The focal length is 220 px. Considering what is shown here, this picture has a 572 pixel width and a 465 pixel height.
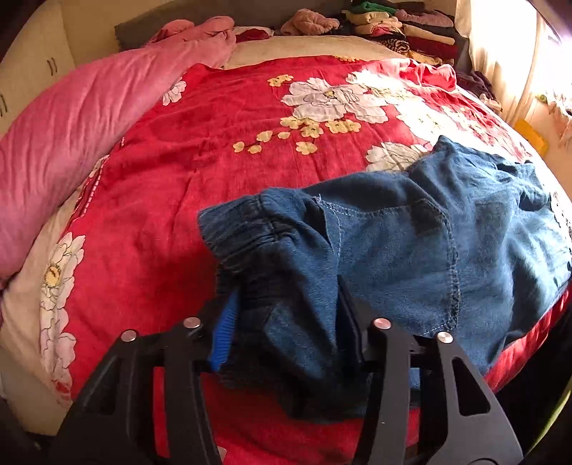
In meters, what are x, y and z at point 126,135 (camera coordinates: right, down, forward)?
(-0.304, -0.177, 0.311)

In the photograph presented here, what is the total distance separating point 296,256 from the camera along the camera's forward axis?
9.3cm

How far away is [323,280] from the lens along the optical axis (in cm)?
9.4

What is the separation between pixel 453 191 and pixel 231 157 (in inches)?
8.77

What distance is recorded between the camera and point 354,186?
0.148 meters

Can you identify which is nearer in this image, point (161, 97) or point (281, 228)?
point (281, 228)

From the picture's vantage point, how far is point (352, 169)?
20.1 centimetres

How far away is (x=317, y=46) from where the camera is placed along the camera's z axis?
0.761 meters

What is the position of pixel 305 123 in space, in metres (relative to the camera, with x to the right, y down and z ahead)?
(0.024, -0.129, 0.250)

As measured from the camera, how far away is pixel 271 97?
0.293 metres

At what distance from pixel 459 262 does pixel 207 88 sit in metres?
0.511

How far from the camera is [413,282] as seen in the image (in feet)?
0.396

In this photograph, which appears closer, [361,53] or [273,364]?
[273,364]

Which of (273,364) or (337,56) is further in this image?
(337,56)

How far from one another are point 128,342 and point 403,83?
58.6 cm

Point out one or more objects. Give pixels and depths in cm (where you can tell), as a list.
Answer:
- pink quilt [82, 121]
- red flowered blanket [214, 150]: 23.9 cm

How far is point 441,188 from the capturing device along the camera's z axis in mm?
144

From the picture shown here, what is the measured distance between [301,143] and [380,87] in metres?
0.278
